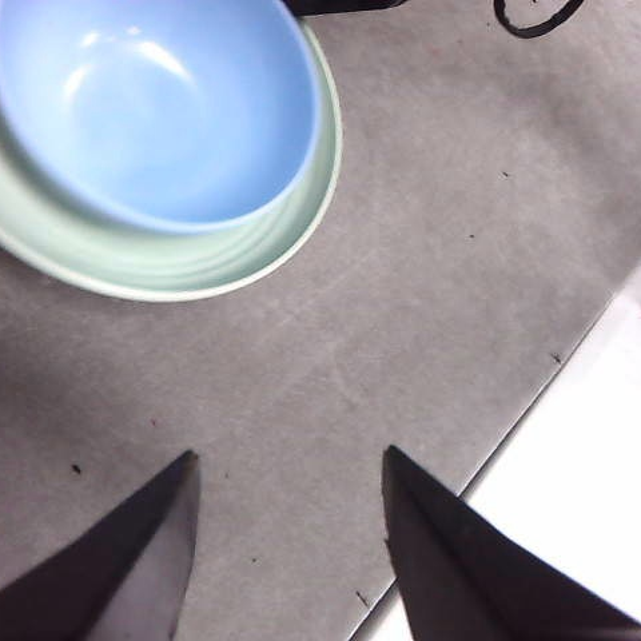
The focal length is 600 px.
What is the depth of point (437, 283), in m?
0.422
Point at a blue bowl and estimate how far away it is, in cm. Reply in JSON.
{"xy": [168, 112], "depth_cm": 34.6}
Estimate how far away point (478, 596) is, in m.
0.073
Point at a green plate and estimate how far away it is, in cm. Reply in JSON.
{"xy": [103, 257], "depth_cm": 31.3}
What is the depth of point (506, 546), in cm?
8.3
